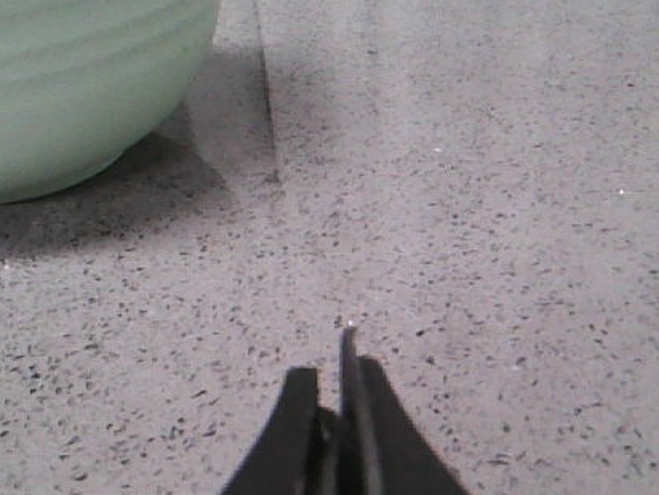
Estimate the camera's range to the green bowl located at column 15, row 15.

Approx. 8.5 in

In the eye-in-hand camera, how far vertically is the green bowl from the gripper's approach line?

1.8 in up

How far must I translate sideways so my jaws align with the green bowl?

3.4 in left

